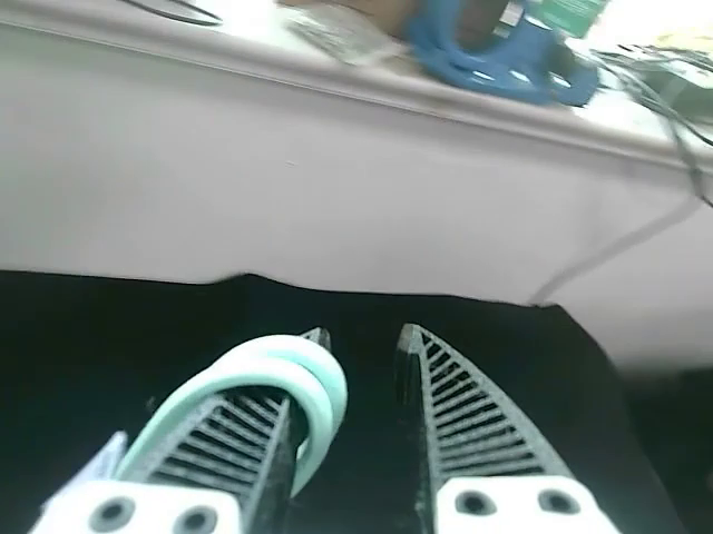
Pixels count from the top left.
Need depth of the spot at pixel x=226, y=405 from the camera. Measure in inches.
4.0 inches
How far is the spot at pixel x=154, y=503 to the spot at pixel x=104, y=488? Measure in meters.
0.010 meters
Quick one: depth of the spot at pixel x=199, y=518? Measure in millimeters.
75 millimeters
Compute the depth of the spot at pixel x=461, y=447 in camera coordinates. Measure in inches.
3.6 inches
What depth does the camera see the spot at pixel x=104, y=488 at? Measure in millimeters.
78 millimeters
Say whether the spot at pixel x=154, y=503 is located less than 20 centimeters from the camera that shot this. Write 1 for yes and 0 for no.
1
